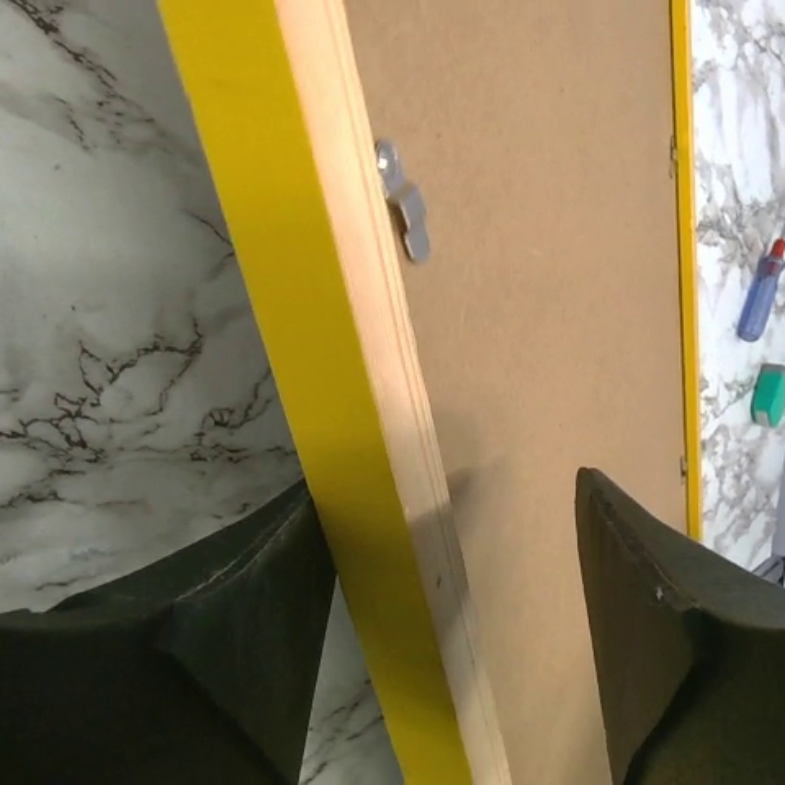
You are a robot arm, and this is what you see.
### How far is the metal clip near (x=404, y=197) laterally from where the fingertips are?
Left by 1.6 centimetres.

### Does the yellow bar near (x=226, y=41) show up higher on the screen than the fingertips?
Yes.

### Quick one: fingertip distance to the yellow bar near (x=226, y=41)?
9.6 centimetres.

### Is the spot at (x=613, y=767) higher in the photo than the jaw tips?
No.

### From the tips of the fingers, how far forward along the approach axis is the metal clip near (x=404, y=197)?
7.2 centimetres.

